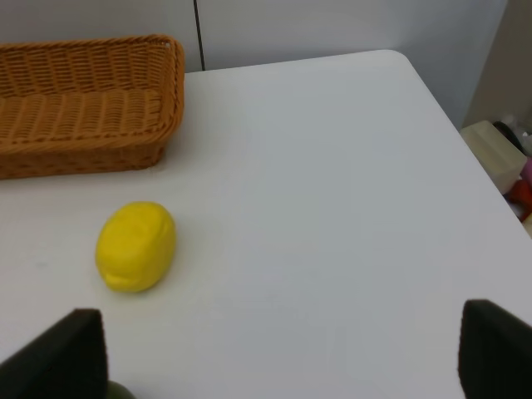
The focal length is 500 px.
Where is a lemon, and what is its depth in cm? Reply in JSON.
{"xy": [135, 246], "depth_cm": 40.2}
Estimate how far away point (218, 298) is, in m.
0.428
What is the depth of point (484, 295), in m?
0.424
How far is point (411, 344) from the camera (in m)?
0.394
